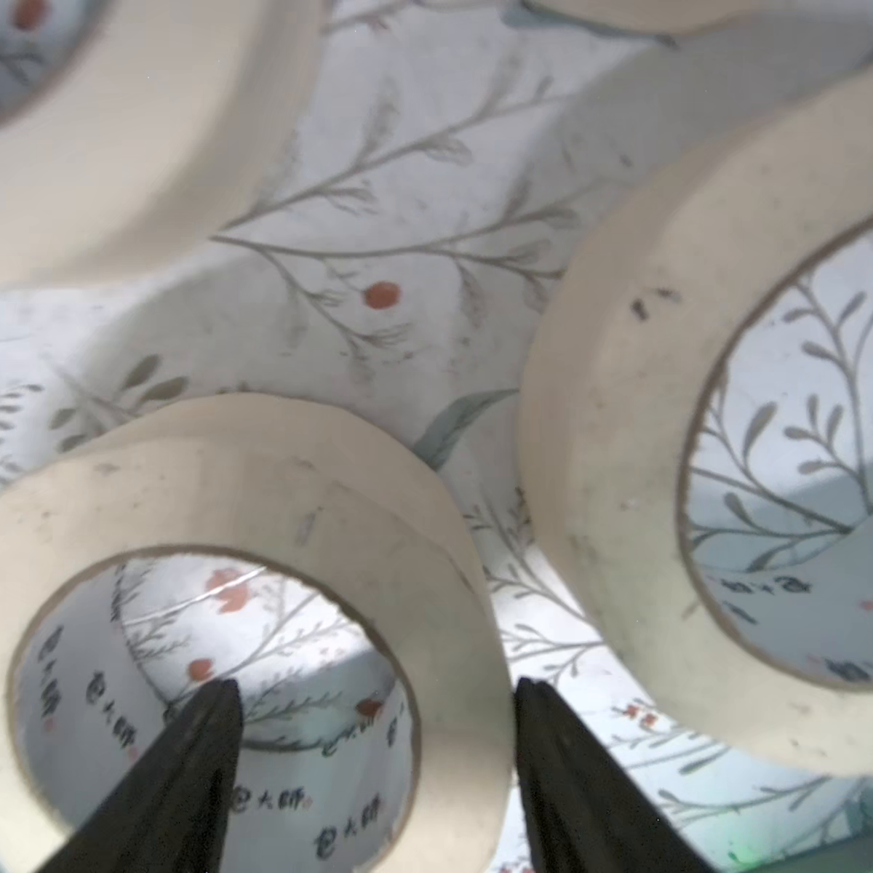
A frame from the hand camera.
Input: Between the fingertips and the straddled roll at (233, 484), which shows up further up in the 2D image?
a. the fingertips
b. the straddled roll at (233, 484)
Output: b
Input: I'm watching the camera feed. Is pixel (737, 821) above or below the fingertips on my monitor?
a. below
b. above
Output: a
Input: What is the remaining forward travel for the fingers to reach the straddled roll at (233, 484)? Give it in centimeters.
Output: 0.7 centimeters
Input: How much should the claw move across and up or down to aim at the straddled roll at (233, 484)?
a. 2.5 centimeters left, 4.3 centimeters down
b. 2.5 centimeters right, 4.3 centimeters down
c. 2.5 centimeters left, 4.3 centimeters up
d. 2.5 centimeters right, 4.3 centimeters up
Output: c
